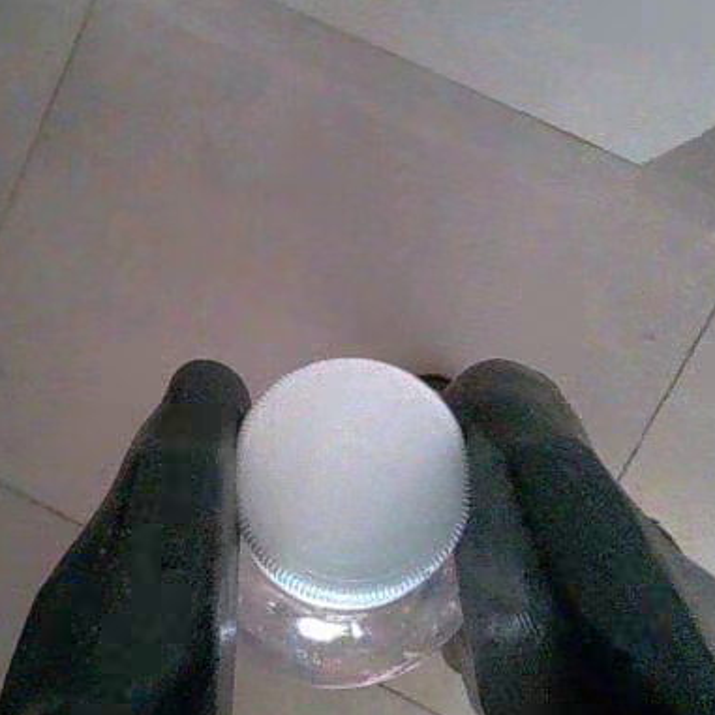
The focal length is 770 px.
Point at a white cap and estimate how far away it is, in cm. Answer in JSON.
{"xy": [349, 477], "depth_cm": 8.4}
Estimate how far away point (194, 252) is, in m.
0.677
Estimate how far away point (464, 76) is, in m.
0.606
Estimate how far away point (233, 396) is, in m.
0.095
